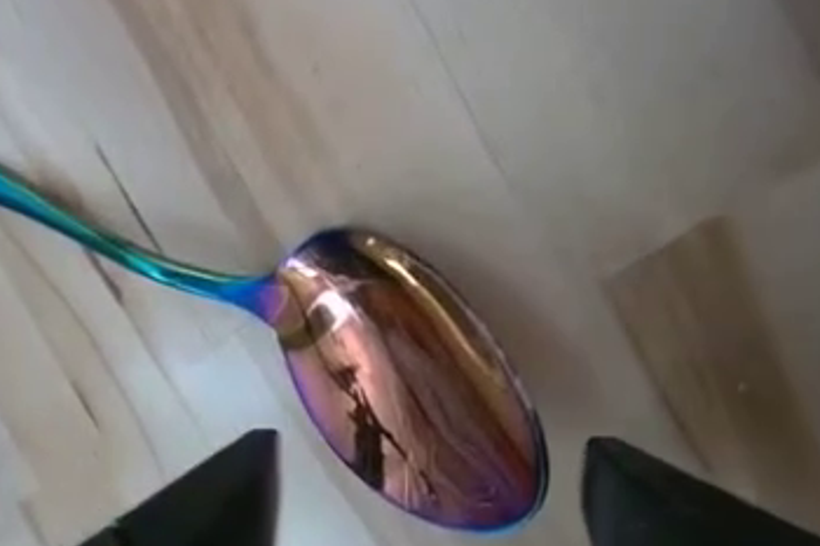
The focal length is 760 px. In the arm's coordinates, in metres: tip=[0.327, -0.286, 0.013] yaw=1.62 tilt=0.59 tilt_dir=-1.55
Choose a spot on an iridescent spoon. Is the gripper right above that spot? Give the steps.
Iridescent spoon: at (411, 408)
Going straight down, the gripper lands at: (437, 464)
Gap right in the image ≈ -0.006 m
Gap up in the image ≈ 0.006 m
Image right, in the arm's axes = (cos(yaw), sin(yaw)) = (cos(1.62), sin(1.62)) = (-0.049, 0.999)
Image up, in the arm's axes = (-sin(yaw), cos(yaw)) = (-0.999, -0.049)
Move = gap right × image right + gap up × image up = -0.006 × (-0.049, 0.999) + 0.006 × (-0.999, -0.049) = (-0.006, -0.006) m
New position = tip + move = (0.327, -0.286) + (-0.006, -0.006) = (0.321, -0.292) m
Length of the move = √((-0.006)² + (-0.006)²) = 0.008 m
Lined up (within 0.02 m)? 0.008 < 0.02, so yes
